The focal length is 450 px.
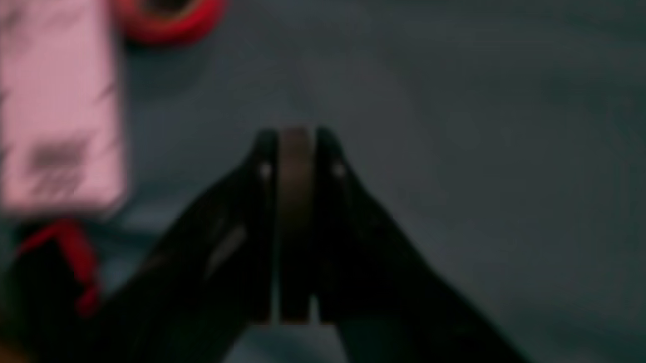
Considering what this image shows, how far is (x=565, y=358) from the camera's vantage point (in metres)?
0.187

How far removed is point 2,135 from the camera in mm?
168

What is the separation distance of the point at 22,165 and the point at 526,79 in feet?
0.677

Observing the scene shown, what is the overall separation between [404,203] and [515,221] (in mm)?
46

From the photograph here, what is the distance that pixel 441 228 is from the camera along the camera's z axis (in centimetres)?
19.3

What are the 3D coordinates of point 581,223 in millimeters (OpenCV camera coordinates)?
(107, 18, 193)

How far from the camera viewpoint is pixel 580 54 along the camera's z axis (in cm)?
19.9

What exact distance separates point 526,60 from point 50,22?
0.195 meters

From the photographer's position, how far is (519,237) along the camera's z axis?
0.630 feet

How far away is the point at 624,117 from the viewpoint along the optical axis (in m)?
0.196

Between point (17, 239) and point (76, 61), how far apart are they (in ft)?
0.251

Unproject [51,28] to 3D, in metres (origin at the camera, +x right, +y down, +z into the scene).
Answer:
(-0.107, -0.060, 0.174)

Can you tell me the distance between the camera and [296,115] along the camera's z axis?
0.196 metres

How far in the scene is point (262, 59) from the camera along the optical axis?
0.649ft

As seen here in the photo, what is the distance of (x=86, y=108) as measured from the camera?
172 mm

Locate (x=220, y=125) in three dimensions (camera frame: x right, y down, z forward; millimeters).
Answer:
(-45, -24, 195)

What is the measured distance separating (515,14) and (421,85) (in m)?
0.050

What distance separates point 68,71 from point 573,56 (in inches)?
8.12
